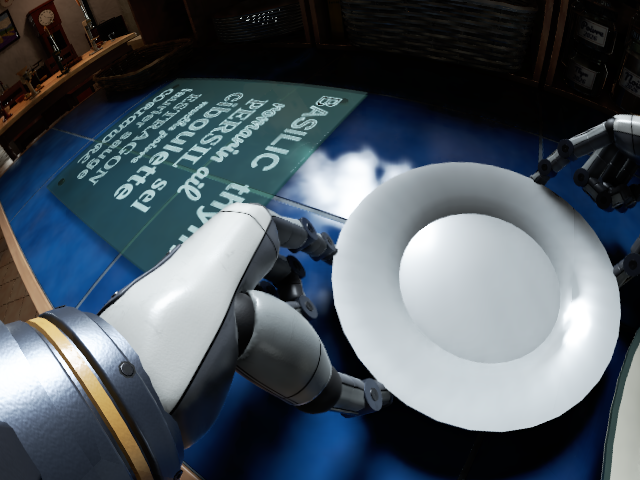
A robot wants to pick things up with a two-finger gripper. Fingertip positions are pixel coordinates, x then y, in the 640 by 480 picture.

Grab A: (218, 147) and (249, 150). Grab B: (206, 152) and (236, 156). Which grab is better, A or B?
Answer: A

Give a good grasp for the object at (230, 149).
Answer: [[220, 147], [244, 152]]

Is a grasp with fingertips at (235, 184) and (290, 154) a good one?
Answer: No

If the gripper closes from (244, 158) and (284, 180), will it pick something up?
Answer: Yes

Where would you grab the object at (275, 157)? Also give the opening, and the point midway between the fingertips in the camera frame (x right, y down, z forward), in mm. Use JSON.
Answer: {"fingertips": [[249, 162], [285, 169]], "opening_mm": 46, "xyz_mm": [-54, -76, 324]}

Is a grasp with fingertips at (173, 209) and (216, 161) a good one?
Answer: No

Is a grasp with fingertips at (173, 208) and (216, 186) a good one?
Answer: Yes

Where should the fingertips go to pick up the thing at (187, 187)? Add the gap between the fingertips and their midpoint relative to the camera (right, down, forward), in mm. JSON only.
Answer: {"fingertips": [[165, 192], [226, 181]], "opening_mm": 74, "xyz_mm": [-132, -56, 321]}

